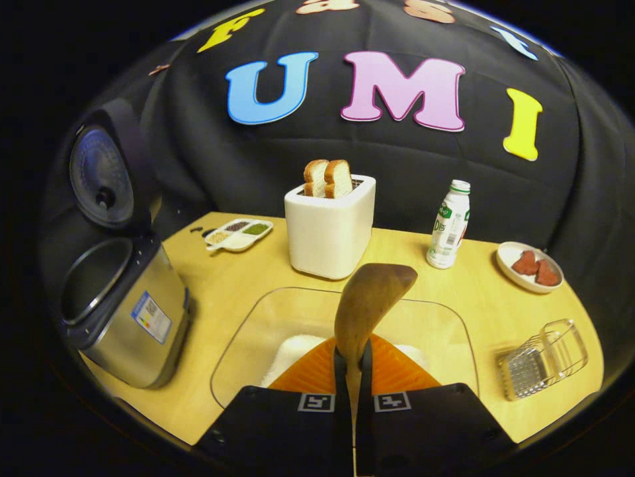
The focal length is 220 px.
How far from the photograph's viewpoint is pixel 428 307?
30.1cm

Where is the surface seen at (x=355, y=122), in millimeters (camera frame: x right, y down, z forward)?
(95, -384, 527)

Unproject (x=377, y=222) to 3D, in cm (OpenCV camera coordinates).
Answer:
(19.3, -5.8, 66.8)

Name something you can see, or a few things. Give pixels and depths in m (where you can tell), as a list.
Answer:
- wire chopstick holder (543,358)
- wooden table (245,278): 0.394 m
- clear dish (450,331)
- cooker (126,311)
- small bottle (449,224): 0.342 m
- wooden spoon (370,299): 0.095 m

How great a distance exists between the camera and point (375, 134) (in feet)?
1.744

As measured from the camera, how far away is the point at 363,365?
0.293 feet

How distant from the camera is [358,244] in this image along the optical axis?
398mm

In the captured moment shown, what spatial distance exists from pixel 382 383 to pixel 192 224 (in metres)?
0.757

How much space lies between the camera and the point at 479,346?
0.671 feet

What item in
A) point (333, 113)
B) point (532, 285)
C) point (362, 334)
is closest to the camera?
point (362, 334)

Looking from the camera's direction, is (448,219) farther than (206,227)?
No

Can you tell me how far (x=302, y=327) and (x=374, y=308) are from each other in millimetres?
227

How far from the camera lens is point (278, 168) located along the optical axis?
25.85 inches

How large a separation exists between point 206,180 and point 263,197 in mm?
252

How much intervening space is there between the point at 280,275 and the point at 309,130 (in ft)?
1.583

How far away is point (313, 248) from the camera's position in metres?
0.361

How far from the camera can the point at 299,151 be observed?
61.2 cm

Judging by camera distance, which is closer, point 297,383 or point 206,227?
point 297,383
